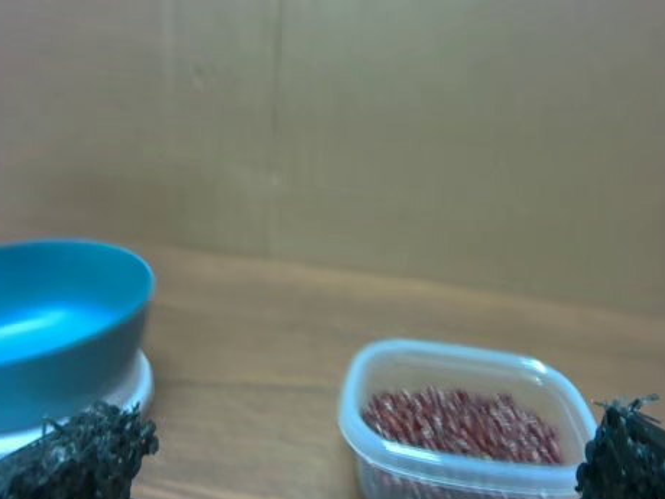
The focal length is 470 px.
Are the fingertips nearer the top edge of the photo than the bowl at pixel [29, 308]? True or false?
False
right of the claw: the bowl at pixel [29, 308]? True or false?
False
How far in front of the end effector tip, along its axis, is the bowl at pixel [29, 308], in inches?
9.6
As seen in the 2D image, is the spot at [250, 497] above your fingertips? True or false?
False
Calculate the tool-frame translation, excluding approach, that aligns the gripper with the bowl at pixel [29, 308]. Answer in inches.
left 10.7; down 4.6
